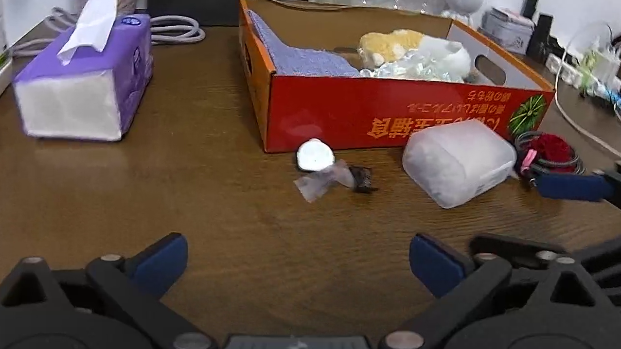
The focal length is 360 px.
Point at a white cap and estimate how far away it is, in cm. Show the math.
Pixel: (314, 155)
Edge pixels: (297, 164), (330, 147)
Size in pixels = √((330 − 297)² + (164 − 147)²) = 37 px
Physical size ≈ 3.0 cm
Distance from the camera = focal length × physical size ÷ size in pixels = 360 × 3.0 ÷ 37 = 29.2 cm
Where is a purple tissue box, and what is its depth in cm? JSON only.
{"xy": [82, 94], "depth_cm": 24.9}
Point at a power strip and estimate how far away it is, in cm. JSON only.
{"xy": [608, 84], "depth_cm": 61.7}
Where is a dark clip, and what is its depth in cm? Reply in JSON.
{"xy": [363, 179], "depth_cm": 27.6}
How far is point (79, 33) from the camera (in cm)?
24.7
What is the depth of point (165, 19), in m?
0.49
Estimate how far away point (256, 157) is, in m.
0.29
